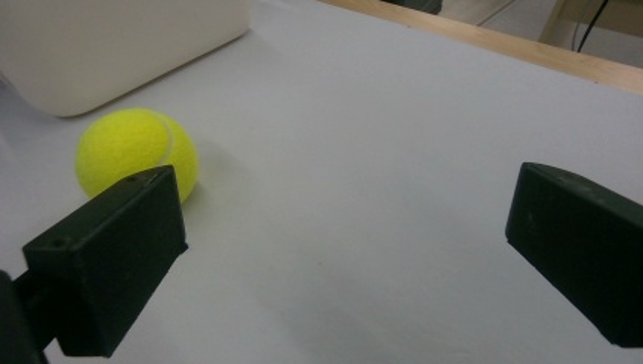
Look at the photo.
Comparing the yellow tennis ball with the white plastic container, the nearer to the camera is the yellow tennis ball.
